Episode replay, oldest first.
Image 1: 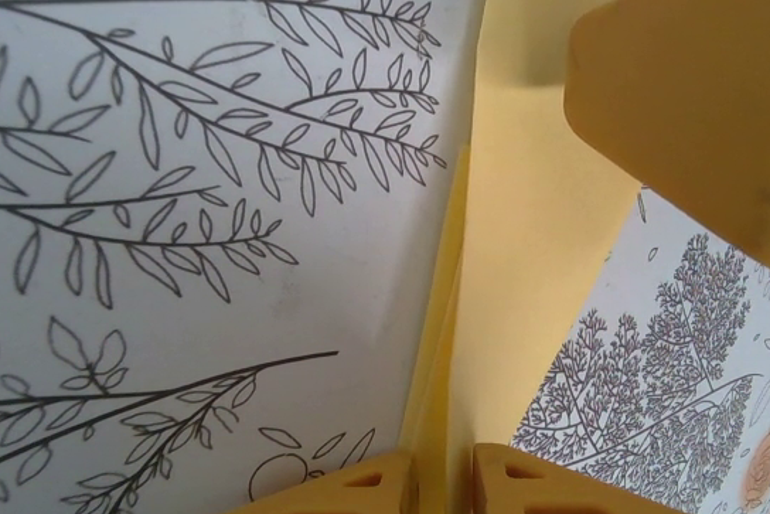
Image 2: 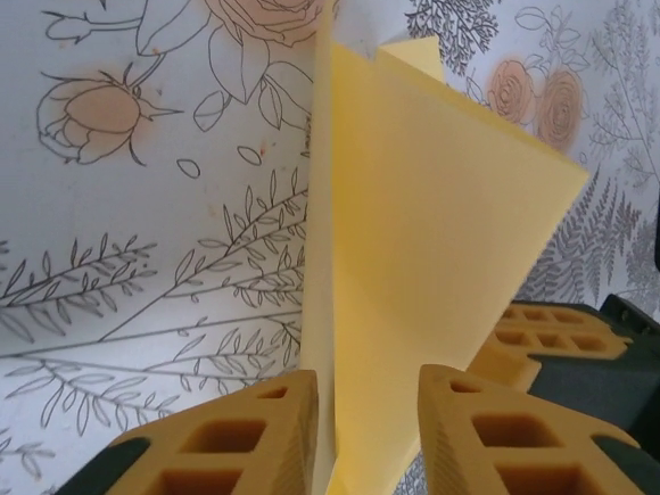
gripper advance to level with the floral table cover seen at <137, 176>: 0.024 metres.
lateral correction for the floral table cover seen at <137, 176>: Left.
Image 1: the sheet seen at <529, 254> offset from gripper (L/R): Right by 0.015 metres.
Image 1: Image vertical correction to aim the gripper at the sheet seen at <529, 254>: Up.
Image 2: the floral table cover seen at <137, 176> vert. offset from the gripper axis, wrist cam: Up by 0.038 metres.
